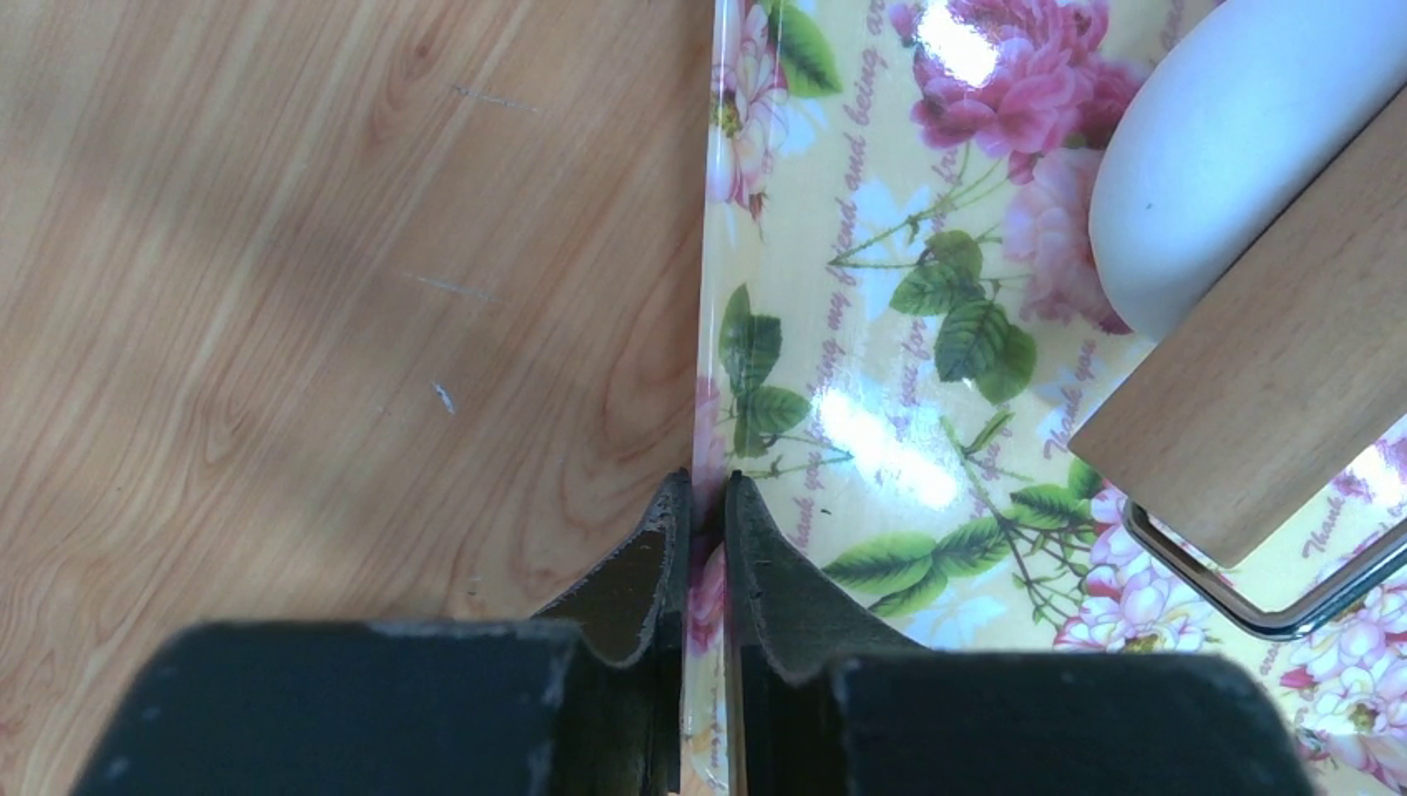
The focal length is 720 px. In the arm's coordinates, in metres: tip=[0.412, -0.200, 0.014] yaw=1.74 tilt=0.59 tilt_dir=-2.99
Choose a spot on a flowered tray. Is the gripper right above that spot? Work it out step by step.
Flowered tray: at (916, 344)
Going straight down, the gripper lands at: (709, 484)
Error right in the picture: about 0.041 m
Error up in the picture: about 0.031 m
Picture right, in the arm's axes = (cos(yaw), sin(yaw)) = (cos(1.74), sin(1.74)) = (-0.168, 0.986)
Picture up, in the arm's axes = (-sin(yaw), cos(yaw)) = (-0.986, -0.168)
Move = error right * picture right + error up * picture up = 0.041 * (-0.168, 0.986) + 0.031 * (-0.986, -0.168) = (-0.037, 0.035) m
New position = tip + move = (0.412, -0.200) + (-0.037, 0.035) = (0.375, -0.165) m
Length of the move = sqrt((-0.037)^2 + 0.035^2) = 0.051 m
Lined up (within 0.02 m)? 0.051 >= 0.02, so no
